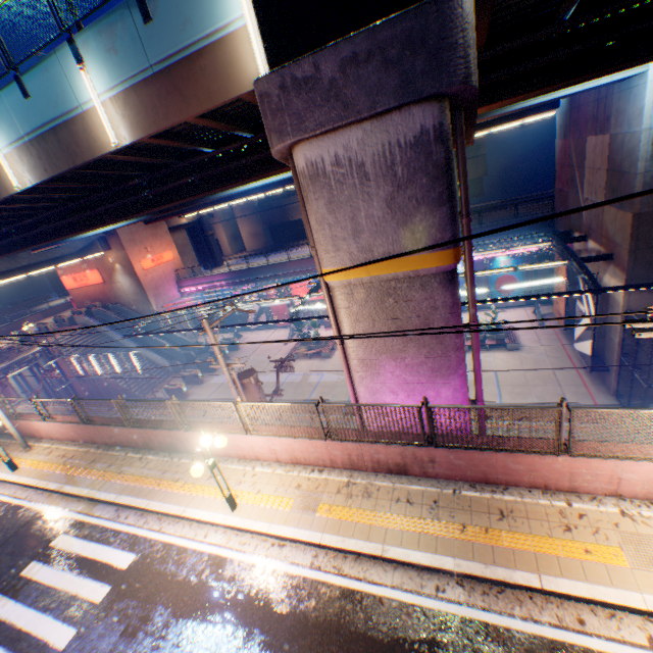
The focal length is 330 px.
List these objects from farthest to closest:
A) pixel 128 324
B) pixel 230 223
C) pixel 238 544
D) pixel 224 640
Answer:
1. pixel 230 223
2. pixel 128 324
3. pixel 238 544
4. pixel 224 640

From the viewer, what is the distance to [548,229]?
79.4 feet

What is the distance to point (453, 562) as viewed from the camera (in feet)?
20.3

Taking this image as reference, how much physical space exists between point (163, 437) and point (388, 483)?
7629 mm

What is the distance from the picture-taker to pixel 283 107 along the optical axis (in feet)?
22.0

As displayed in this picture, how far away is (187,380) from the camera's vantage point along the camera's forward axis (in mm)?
29219

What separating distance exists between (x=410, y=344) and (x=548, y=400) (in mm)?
13649

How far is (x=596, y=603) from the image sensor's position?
5.28 metres

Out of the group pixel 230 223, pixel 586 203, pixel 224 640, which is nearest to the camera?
pixel 224 640

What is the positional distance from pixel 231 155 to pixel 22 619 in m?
14.1

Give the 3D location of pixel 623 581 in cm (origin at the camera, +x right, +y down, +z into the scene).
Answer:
(487, 417, 535)

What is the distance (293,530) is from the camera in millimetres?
7586

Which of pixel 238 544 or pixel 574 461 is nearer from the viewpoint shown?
pixel 574 461

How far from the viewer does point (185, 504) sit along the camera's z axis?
906cm

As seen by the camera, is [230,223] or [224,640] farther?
[230,223]

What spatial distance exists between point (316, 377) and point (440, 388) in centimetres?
1720

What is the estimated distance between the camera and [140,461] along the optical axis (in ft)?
37.0

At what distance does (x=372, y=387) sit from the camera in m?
9.32

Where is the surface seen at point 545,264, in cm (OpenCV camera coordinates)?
(1085, -306, 1619)

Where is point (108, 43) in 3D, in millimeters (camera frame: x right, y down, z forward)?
(-5379, -6992, 8062)

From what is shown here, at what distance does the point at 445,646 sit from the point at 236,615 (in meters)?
3.93

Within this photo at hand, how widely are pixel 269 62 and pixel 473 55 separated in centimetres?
385

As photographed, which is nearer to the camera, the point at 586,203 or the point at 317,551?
the point at 317,551
